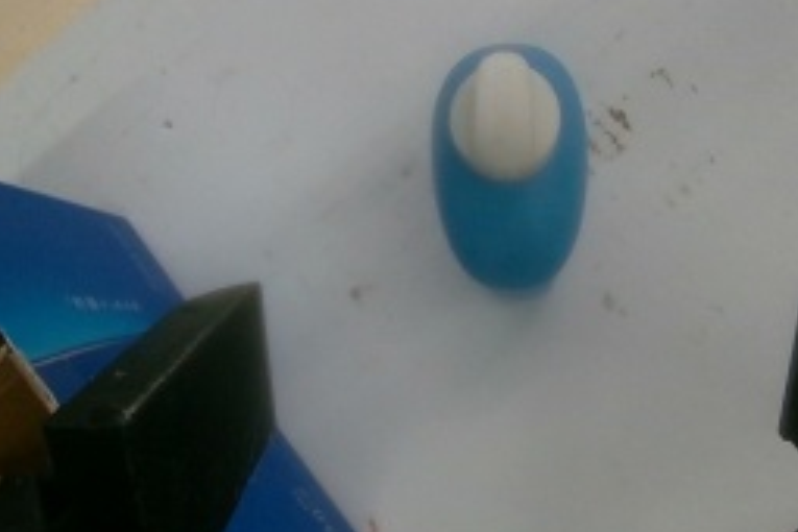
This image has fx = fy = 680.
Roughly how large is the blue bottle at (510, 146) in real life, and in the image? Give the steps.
Actual span ≈ 8.2 cm
Edges: (510, 45), (510, 289)
Apparent span = 289 − 45 = 244 px
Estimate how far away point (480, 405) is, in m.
0.385
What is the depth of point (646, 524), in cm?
37.3
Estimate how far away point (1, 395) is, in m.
0.261
